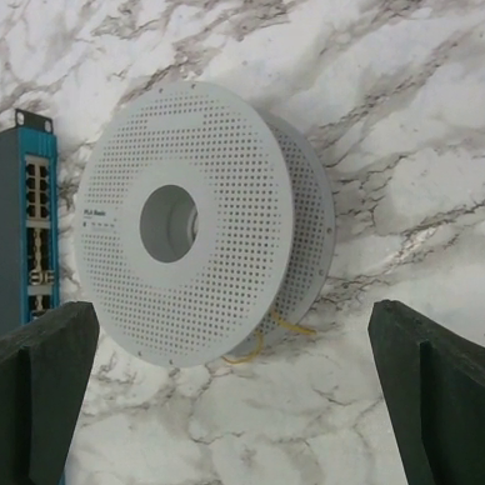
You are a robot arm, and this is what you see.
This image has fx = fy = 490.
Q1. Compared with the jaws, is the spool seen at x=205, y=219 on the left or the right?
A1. left

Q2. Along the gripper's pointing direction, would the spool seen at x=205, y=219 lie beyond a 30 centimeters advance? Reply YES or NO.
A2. NO

